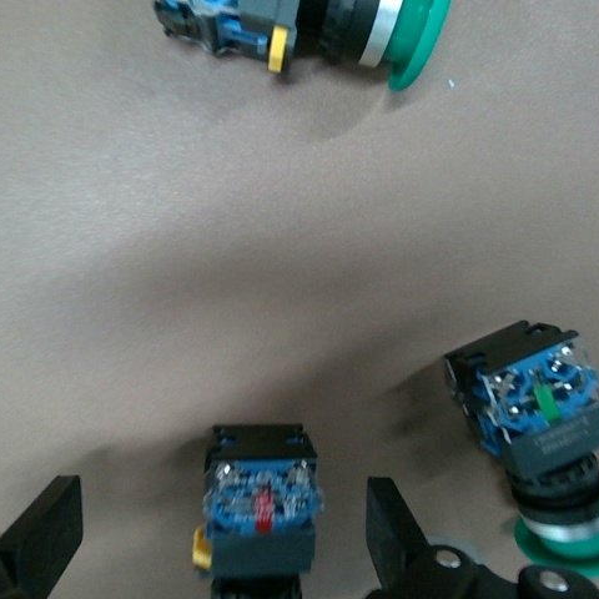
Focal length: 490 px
| claw tip to the button located at [263, 499] distance | 0.019m |
